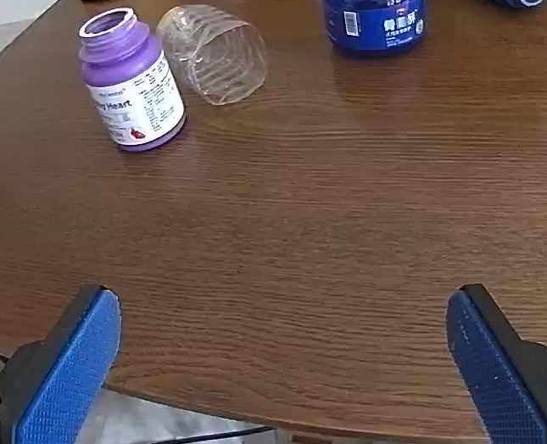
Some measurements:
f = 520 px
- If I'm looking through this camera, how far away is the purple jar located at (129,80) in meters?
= 0.343
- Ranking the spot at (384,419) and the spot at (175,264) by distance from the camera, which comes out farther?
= spot at (175,264)
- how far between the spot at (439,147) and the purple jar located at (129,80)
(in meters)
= 0.216
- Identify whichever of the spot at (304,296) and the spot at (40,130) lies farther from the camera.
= spot at (40,130)
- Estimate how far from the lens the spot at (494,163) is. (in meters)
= 0.310
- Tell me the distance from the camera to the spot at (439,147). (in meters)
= 0.329
